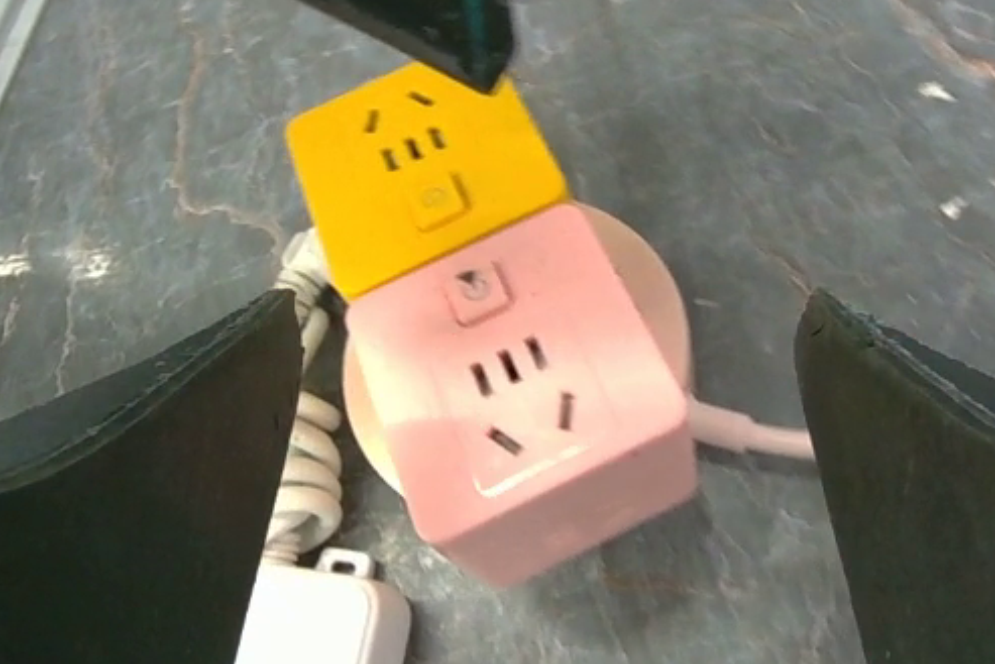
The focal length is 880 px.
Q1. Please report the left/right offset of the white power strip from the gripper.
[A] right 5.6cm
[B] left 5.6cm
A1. B

